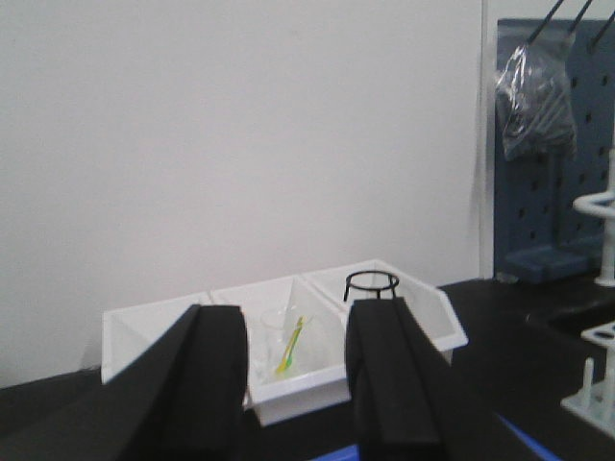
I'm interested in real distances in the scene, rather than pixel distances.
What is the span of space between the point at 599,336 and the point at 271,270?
0.503 meters

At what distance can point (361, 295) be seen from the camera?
722 mm

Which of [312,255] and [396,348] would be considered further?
[312,255]

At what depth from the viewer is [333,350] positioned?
25.65 inches

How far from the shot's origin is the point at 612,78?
1039 millimetres

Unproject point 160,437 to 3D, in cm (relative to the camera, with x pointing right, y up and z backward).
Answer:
(-2.2, -3.6, -7.5)

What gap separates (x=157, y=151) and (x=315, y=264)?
1.158 feet

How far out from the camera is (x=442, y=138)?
37.32 inches

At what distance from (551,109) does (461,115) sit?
164 millimetres

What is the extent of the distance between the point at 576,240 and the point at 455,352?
1.740 feet

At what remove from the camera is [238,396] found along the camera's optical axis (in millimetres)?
95

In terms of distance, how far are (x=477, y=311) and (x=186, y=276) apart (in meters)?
0.535

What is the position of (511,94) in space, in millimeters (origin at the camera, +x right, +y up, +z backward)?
(412, 222, -918)

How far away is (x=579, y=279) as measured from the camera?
3.275 feet

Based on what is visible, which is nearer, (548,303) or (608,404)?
(608,404)

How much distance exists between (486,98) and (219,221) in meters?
0.586

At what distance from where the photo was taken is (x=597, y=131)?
105.1 centimetres

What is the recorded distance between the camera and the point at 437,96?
926mm

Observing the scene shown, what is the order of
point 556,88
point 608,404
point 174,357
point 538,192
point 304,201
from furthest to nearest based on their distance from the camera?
point 538,192 → point 556,88 → point 304,201 → point 608,404 → point 174,357

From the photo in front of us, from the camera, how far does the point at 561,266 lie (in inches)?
38.02

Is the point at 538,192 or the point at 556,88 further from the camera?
the point at 538,192

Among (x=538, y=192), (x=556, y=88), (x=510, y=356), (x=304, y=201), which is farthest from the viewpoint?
(x=538, y=192)

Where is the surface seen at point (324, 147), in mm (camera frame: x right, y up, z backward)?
(48, 113, -856)
